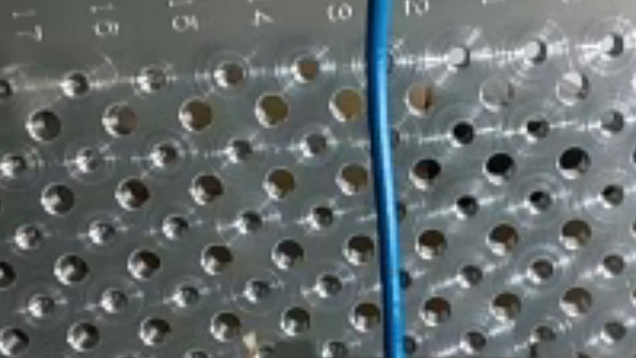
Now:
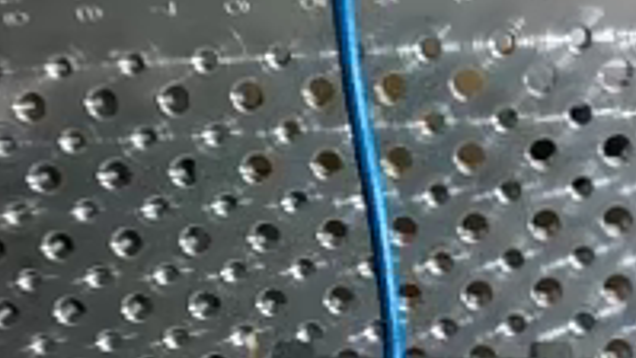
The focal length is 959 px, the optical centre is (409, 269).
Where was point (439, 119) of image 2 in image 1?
[321, 141]
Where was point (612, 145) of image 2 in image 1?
[495, 164]
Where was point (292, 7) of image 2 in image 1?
[163, 29]
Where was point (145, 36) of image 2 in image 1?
[12, 61]
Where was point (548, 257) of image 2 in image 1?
[437, 278]
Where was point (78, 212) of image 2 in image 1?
out of view
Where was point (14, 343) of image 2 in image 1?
out of view
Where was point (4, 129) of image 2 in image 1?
out of view
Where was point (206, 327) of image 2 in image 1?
out of view
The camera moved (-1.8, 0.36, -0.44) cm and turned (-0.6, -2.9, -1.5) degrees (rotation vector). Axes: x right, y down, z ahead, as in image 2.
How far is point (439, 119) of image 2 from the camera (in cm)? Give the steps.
In image 1: (321, 141)
Lens distortion: small
Corrected for the turn = (321, 141) rotated by (0.6, 2.9, 1.5) degrees = (373, 130)
Parallax in x = 373 − 439 = -66 px
Pixels from centre = 373 − 409 = -36 px
Depth = (focal length × move right − pixels from centre × move ahead) ÷ parallax = (959 × (-1.8) − (-36) × (-0.44)) ÷ (-66) = (-1726.2 − 15.84) ÷ (-66) = -1742.04 ÷ (-66) = 26.4 cm
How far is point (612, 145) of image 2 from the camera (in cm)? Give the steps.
In image 1: (495, 164)
Lens distortion: small
Corrected for the turn = (495, 164) rotated by (0.6, 2.9, 1.5) degrees = (547, 156)
Parallax in x = 547 − 612 = -65 px
Pixels from centre = 547 − 409 = 138 px
Depth = (focal length × move right − pixels from centre × move ahead) ÷ parallax = (959 × (-1.8) − 138 × (-0.44)) ÷ (-65) = (-1726.2 − (-60.72)) ÷ (-65) = -1665.48 ÷ (-65) = 25.6 cm
